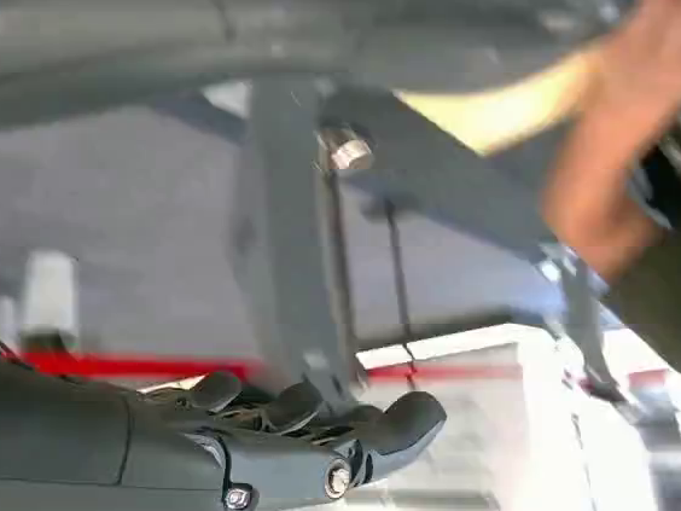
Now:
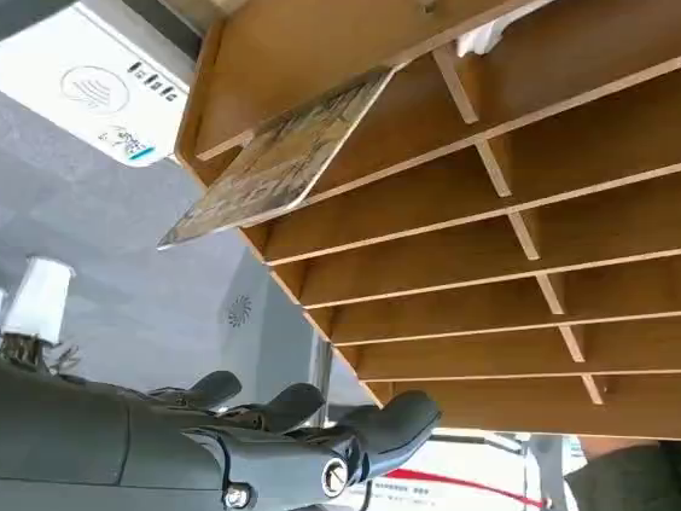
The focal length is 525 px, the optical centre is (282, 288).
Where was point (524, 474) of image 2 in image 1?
[565, 361]
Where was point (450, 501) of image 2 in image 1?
[497, 406]
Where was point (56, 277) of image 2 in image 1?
[59, 271]
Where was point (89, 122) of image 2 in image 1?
out of view
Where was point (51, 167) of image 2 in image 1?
[22, 148]
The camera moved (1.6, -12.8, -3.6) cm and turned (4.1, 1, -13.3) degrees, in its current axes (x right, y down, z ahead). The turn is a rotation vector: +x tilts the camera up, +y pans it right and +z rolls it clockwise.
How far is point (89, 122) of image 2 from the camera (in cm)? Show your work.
Same point in image 1: out of view, so can't triangulate
Depth: about 25.0 cm
